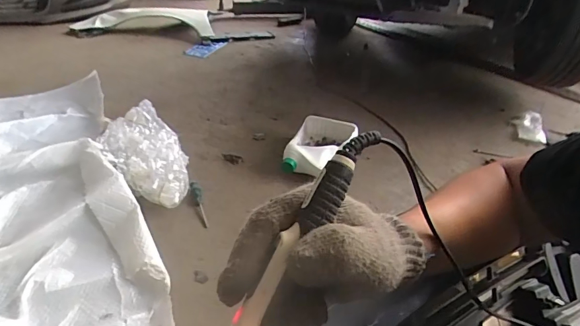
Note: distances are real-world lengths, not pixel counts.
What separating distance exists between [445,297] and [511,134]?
1.579 metres

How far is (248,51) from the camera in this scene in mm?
2580

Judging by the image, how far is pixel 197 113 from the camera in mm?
1759

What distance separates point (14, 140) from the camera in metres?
1.408

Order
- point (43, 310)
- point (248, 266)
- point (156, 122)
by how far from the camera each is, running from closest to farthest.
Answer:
point (248, 266) < point (43, 310) < point (156, 122)

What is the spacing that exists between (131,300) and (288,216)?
0.819 metres

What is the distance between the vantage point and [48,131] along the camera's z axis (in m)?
1.527

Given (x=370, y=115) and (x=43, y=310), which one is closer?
(x=43, y=310)

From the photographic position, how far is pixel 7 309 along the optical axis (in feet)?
2.834

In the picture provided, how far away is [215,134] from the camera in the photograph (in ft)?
5.247

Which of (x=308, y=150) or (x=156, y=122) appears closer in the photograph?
(x=308, y=150)

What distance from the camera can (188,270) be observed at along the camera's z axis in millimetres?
992

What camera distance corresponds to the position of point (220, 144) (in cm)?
153.0

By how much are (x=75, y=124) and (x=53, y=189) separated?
474 mm

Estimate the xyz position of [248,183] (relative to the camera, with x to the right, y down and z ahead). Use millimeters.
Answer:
(-141, 71, 1384)

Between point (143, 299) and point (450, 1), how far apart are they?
5.342 feet

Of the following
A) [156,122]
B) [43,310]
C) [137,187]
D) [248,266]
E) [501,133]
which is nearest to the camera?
[248,266]

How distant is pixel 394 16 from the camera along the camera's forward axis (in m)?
1.618

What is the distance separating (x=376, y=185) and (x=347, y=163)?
118.5 cm

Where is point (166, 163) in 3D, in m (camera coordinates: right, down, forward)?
(-0.385, 0.001, 1.261)

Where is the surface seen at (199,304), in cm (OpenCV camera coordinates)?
(-20.7, 32.3, 92.2)

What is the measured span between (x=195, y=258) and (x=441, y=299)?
0.763m

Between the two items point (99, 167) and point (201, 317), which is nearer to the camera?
point (201, 317)
